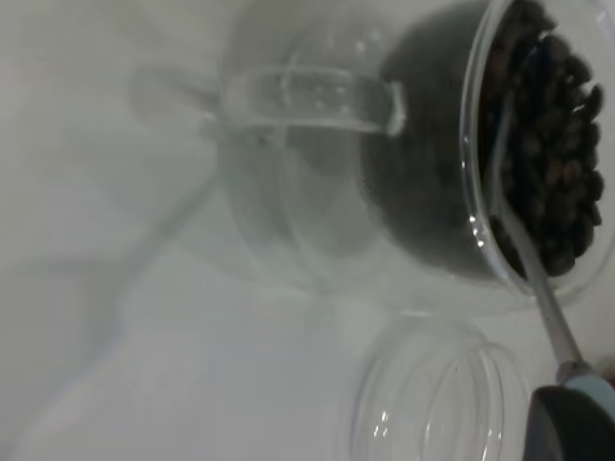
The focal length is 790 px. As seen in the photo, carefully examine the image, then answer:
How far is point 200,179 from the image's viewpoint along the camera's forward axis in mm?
223

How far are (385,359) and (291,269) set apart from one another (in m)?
0.058

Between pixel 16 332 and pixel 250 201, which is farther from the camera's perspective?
pixel 250 201

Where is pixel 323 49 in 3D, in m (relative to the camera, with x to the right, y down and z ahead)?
(0.005, -0.058, 0.260)

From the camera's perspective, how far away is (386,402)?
0.927 feet

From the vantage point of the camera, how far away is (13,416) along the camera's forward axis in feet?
0.602

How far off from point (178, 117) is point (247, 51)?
34mm

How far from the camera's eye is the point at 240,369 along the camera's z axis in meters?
0.233

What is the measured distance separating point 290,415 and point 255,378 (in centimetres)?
2.0

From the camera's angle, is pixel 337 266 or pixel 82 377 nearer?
pixel 82 377

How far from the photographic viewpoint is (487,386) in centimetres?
33.3

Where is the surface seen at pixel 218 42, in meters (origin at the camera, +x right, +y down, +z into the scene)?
(-0.025, -0.053, 0.228)

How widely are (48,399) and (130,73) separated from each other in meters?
0.084

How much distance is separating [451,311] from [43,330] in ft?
0.565

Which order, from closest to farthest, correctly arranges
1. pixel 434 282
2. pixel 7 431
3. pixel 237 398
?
1. pixel 7 431
2. pixel 237 398
3. pixel 434 282

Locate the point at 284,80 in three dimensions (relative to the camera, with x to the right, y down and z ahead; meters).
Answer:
(-0.007, -0.046, 0.244)

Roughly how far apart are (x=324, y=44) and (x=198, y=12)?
52 mm

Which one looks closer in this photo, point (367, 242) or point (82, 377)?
point (82, 377)

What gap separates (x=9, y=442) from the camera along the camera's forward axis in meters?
0.183

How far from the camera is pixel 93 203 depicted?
199mm

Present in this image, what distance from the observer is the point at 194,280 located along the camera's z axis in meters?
0.221

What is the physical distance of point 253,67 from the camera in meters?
0.238

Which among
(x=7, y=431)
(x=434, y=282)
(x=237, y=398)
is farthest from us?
(x=434, y=282)
